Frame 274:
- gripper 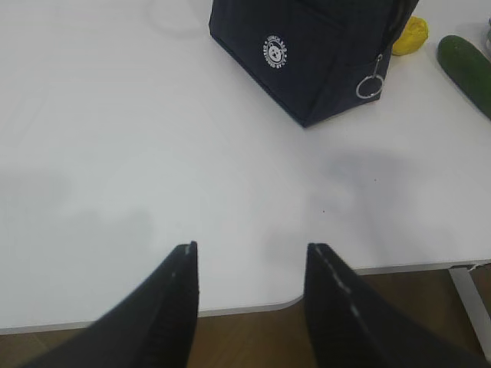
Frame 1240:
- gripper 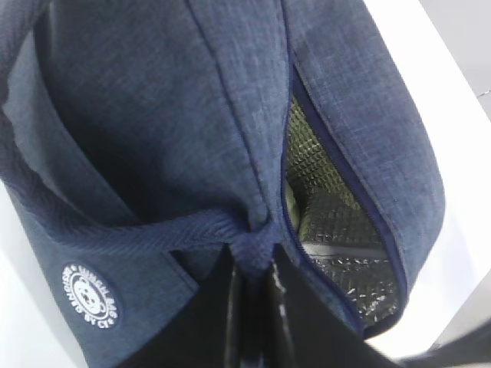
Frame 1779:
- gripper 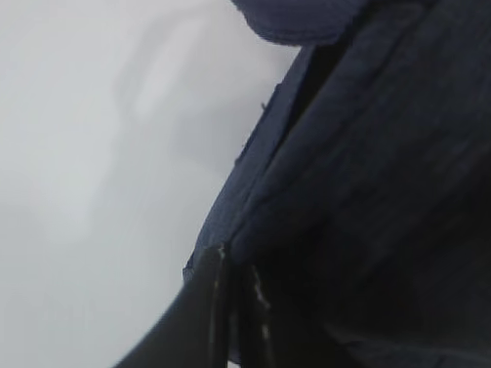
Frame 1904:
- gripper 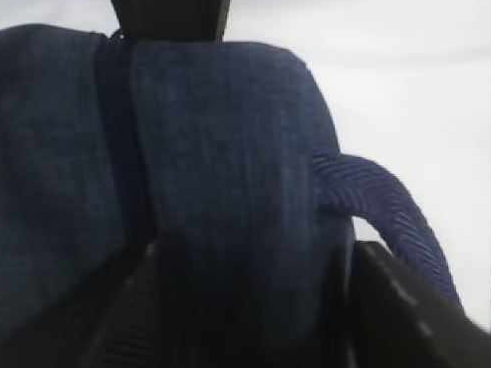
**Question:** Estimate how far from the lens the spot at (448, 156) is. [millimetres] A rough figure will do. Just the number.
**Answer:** 277

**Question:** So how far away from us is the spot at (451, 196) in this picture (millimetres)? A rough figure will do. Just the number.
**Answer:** 269

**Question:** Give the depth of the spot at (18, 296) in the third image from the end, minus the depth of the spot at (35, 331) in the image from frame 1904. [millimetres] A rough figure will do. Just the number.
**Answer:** 113

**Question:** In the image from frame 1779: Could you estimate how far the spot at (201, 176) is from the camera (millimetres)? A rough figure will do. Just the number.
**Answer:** 256

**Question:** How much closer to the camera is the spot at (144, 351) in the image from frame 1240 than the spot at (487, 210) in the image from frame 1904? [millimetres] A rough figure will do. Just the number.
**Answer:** 197

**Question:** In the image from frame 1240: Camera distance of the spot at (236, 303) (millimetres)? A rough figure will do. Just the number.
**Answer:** 91

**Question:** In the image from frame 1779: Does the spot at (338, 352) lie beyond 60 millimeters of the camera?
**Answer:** yes

